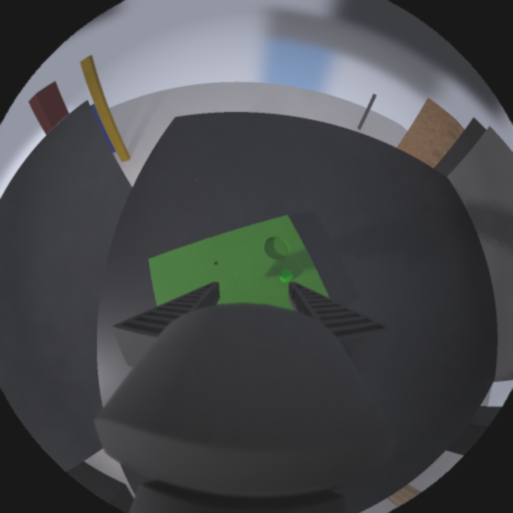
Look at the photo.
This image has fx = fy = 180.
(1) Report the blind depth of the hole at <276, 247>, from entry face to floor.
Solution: 0.6 cm.
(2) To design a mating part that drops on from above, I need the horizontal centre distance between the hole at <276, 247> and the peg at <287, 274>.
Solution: 3.6 cm.
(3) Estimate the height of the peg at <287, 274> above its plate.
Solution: 0.7 cm.
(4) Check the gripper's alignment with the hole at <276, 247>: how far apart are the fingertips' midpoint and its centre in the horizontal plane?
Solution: 6.4 cm.
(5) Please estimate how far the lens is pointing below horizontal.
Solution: 67°.
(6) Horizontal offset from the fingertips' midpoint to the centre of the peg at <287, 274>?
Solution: 4.3 cm.
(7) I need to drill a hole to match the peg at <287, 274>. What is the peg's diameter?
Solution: 1.3 cm.
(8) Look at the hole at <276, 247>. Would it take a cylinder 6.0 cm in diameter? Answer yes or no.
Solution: No.
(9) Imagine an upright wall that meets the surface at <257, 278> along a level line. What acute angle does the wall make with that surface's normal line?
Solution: 0°.
